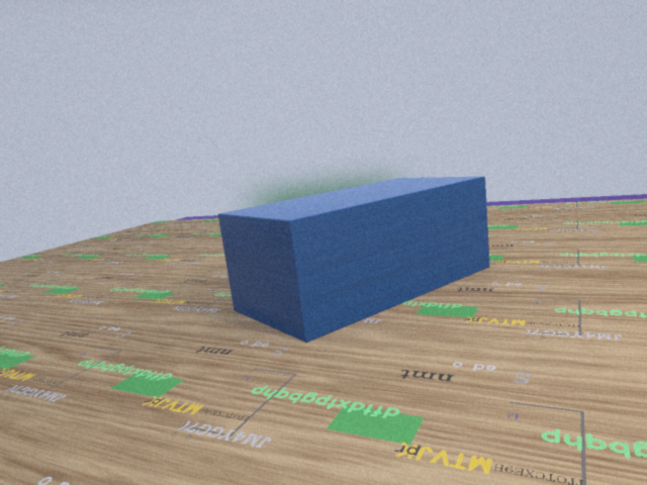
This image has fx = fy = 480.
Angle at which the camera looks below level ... 12°
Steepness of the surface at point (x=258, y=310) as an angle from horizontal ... 90°
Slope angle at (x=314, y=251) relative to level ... 90°
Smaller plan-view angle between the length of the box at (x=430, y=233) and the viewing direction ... 54°
